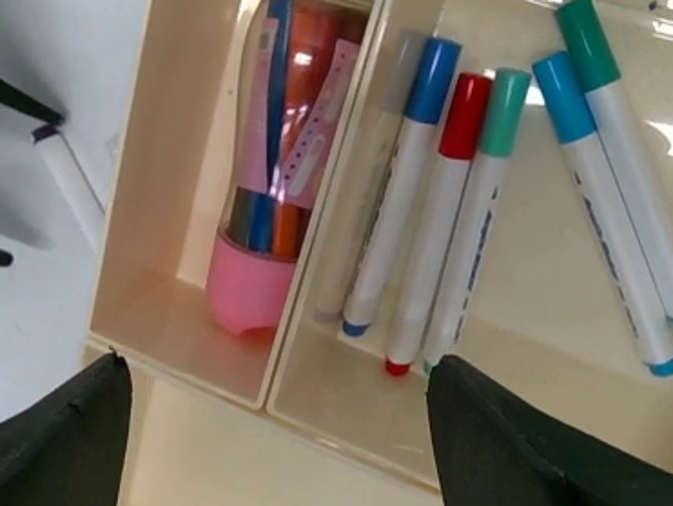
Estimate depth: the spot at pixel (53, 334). about 366 millimeters
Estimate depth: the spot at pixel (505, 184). about 270 millimeters
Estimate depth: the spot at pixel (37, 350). about 373 millimeters
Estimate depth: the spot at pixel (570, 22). about 241 millimeters
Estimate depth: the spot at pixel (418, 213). about 283 millimeters
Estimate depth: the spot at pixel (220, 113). about 295 millimeters
